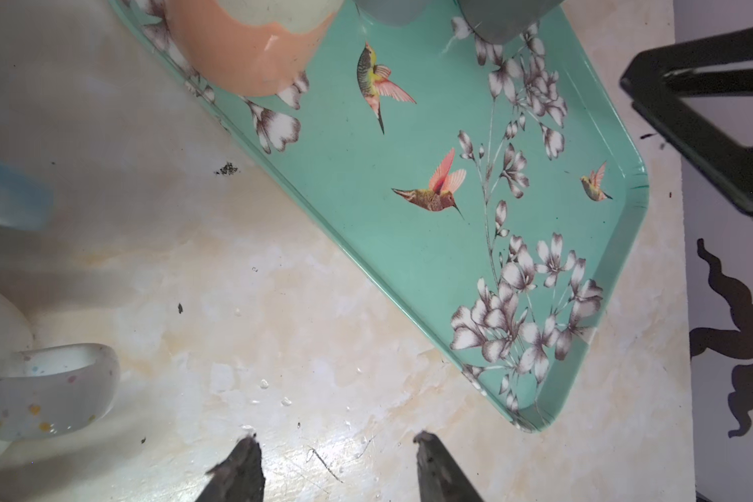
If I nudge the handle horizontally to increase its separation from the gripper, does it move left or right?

Left

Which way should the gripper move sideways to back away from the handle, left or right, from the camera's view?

Right

